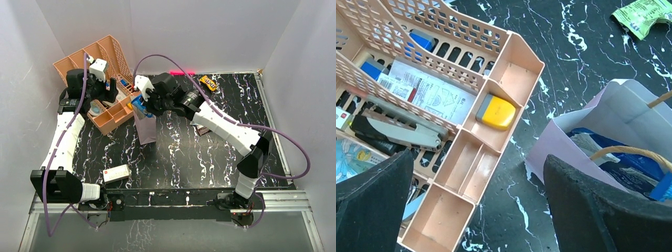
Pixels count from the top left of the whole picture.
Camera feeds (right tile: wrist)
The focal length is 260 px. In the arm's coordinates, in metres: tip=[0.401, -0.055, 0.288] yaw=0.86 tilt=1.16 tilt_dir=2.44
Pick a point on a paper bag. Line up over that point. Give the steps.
Paper bag: pixel (603, 115)
Spot straight below the gripper: (484, 186)
Gap right in the picture: about 0.130 m
Gap up in the picture: about 0.067 m
Picture right, in the arm's axes = (cos(yaw), sin(yaw)) = (cos(0.86), sin(0.86)) = (0.652, 0.758)
Picture up, in the arm's axes = (-sin(yaw), cos(yaw)) = (-0.758, 0.652)
Move = gap right * picture right + gap up * picture up = 0.130 * (0.652, 0.758) + 0.067 * (-0.758, 0.652) = (0.034, 0.142) m
Goal = tip + move = (0.401, -0.055) + (0.034, 0.142) = (0.435, 0.087) m
Distance to move = sqrt(0.034^2 + 0.142^2) = 0.146 m
Lined up before the move (within 0.02 m)? 0.146 >= 0.02, so no
